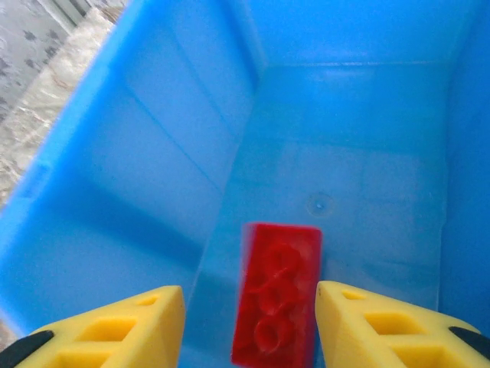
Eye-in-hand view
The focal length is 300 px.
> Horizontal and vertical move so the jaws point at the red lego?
right by 1.2 cm and down by 3.1 cm
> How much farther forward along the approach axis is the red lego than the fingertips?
~0.6 cm
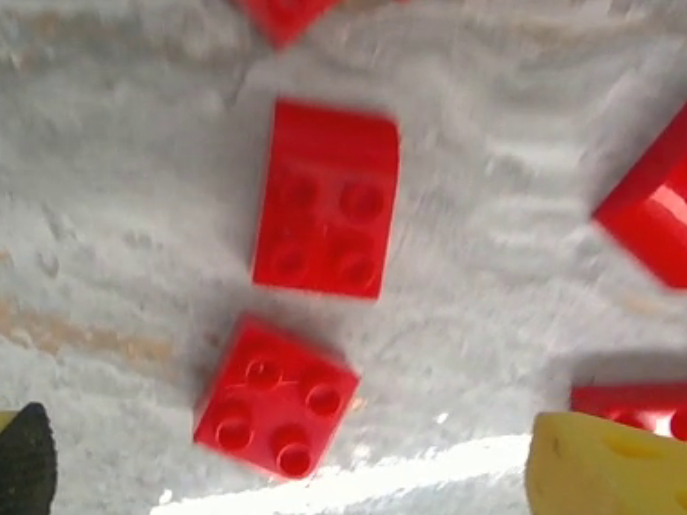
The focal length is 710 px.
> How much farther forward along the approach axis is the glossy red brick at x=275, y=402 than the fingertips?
~6.5 cm
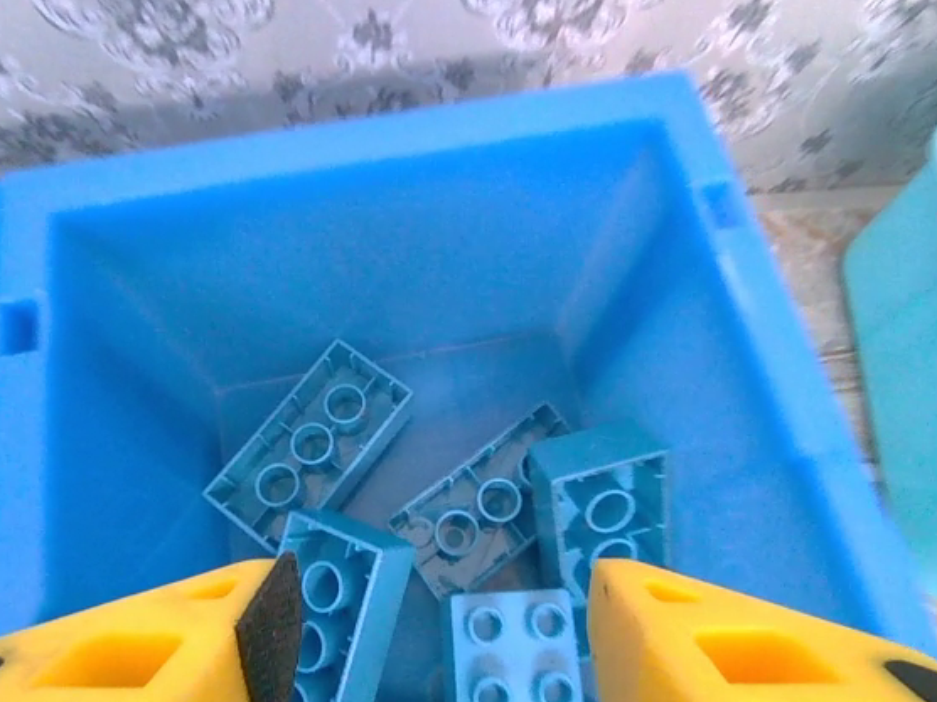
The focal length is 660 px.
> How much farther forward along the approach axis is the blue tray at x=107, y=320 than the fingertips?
~6.6 cm
